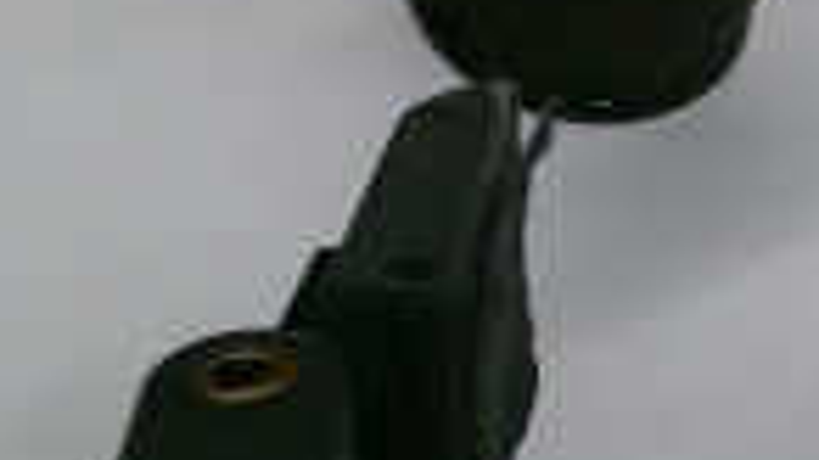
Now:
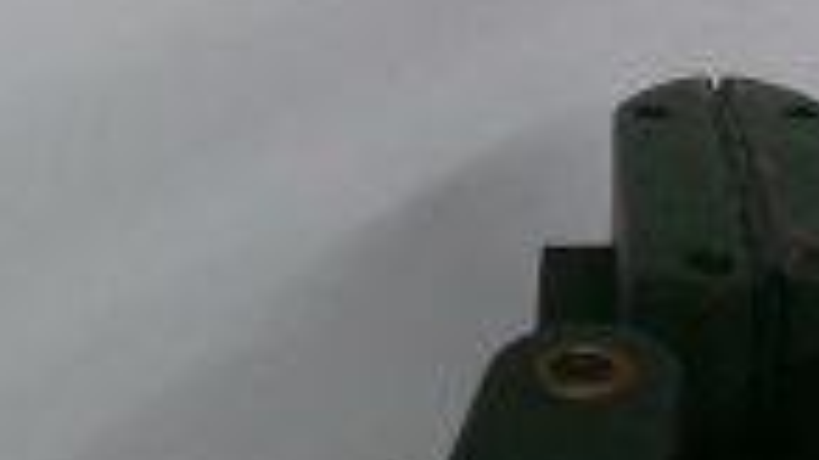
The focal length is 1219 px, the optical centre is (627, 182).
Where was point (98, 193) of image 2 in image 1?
out of view
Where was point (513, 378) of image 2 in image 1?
on the gripper
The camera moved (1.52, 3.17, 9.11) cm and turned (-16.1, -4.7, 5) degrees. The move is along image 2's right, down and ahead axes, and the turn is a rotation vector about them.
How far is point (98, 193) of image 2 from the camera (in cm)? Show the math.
Same point in image 1: out of view, so can't triangulate
Estimated depth ~ 12.1 cm
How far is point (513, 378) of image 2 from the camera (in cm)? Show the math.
Same point in image 1: it moves with the camera, so can't triangulate
Estimated depth ~ 7.2 cm
